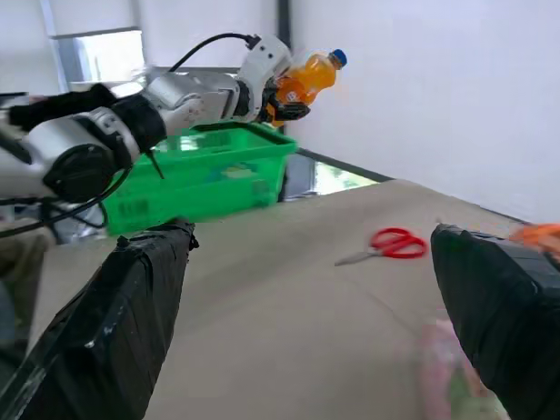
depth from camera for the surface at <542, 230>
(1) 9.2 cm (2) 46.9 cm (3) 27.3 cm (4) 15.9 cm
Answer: (2)
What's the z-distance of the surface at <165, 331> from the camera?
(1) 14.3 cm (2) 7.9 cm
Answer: (2)
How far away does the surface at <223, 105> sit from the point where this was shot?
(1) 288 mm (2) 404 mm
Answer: (2)
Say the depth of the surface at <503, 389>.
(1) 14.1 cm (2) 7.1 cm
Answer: (2)
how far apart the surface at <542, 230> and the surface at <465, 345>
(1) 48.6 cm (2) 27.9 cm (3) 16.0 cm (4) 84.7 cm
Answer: (1)
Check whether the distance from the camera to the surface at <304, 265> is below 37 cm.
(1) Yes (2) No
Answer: (2)
